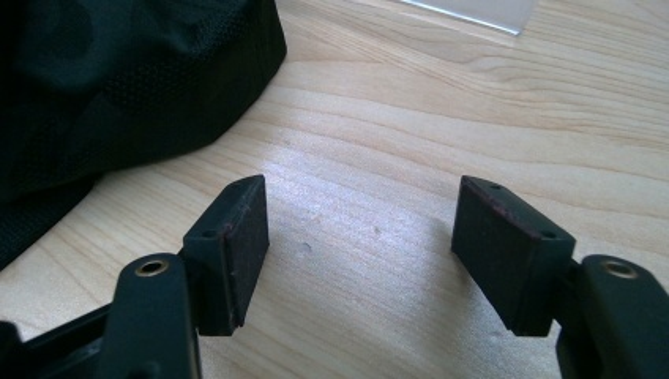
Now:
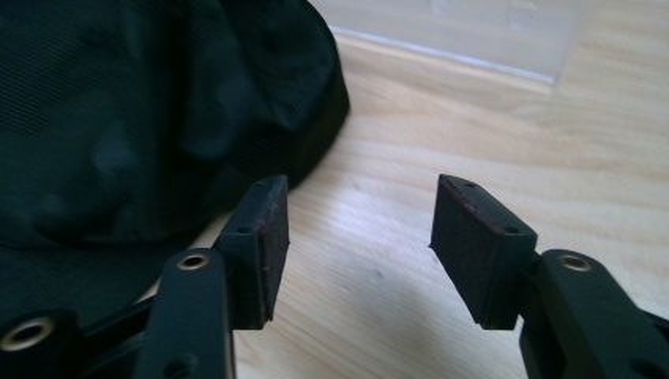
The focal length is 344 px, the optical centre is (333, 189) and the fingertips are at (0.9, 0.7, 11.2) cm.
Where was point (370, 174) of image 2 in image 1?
[304, 128]
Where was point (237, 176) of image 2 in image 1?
[115, 114]
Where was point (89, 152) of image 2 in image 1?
out of view
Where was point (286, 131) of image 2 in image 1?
[185, 59]
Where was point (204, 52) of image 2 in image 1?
out of view
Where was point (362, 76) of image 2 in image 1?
[302, 18]
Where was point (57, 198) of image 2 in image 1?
out of view
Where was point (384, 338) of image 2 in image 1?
[308, 326]
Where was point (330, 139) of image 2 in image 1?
[259, 88]
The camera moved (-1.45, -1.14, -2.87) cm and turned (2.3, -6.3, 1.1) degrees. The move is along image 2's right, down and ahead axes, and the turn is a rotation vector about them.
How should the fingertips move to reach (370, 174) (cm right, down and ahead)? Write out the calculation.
Same point in image 1: (304, 128)
Lens distortion: small
With the camera's turn undone = (304, 128) rotated by (-2.3, 6.3, -1.1) degrees = (341, 143)
Parallax in y = 143 − 174 = -31 px
Pixels from centre = 143 − 189 = -46 px
Depth = (focal length × move down − pixels from centre × move ahead) ÷ parallax = (344 × (-1.14) − (-46) × (-2.87)) ÷ (-31) = (-392.16 − 132.02) ÷ (-31) = -524.18 ÷ (-31) = 16.9 cm
Right of the camera = (x − centre x) × depth ÷ focal length = (370 − 333) × 16.9 ÷ 344 = 1.8 cm
Down from the camera = (y − centre y) × depth ÷ focal length = (174 − 189) × 16.9 ÷ 344 = -0.7 cm
From the fingertips = (right, down, depth) − fingertips = (1.8, -0.7, 16.9) − (0.9, 0.7, 11.2) = (0.9, -1.4, 5.7) cm
If I closed now, would that point be between the fingertips? no
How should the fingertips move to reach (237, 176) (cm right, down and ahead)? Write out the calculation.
Same point in image 1: (115, 114)
Lens distortion: small
With the camera's turn undone = (115, 114) rotated by (-2.3, 6.3, -1.1) degrees = (165, 136)
Parallax in x = 165 − 237 = -72 px
Pixels from centre = 165 − 333 = -168 px
Depth = (focal length × move right − pixels from centre × move ahead) ÷ parallax = (344 × (-1.45) − (-168) × (-2.87)) ÷ (-72) = (-498.8 − 482.16) ÷ (-72) = -980.96 ÷ (-72) = 13.6 cm
Right of the camera = (x − centre x) × depth ÷ focal length = (237 − 333) × 13.6 ÷ 344 = -3.8 cm
Down from the camera = (y − centre y) × depth ÷ focal length = (176 − 189) × 13.6 ÷ 344 = -0.5 cm
From the fingertips = (right, down, depth) − fingertips = (-3.8, -0.5, 13.6) − (0.9, 0.7, 11.2) = (-4.7, -1.2, 2.4) cm
If I closed now, would that point be between the fingertips? no
